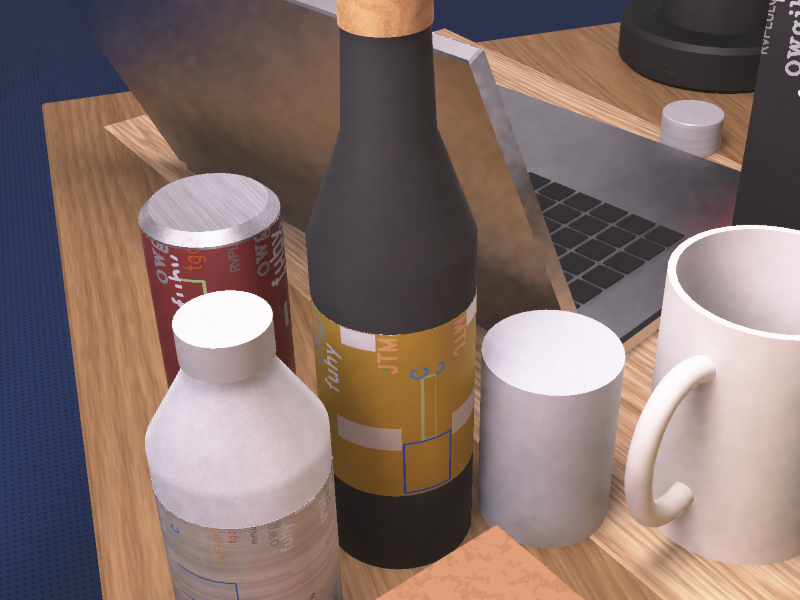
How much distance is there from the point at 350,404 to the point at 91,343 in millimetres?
222

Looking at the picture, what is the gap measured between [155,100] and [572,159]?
25.9cm

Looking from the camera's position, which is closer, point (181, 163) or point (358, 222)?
point (358, 222)

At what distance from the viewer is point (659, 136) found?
2.462ft

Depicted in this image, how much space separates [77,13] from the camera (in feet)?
2.05

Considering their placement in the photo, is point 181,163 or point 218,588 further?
point 181,163

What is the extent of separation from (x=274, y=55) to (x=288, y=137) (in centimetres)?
7.3

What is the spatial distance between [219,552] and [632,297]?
0.30m

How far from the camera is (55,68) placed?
245.6 centimetres

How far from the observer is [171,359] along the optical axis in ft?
1.42

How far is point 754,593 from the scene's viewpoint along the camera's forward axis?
42.5cm

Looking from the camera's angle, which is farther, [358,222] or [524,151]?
[524,151]

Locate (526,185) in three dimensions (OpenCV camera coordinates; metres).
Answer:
(0.049, -0.044, 0.427)

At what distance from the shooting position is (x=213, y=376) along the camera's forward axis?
326 mm

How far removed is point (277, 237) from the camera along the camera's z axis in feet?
1.36

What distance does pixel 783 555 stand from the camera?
436mm

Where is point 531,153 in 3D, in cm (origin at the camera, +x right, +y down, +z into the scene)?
(8.4, -9.4, 70.7)

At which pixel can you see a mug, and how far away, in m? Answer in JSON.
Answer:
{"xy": [730, 404], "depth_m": 0.397}
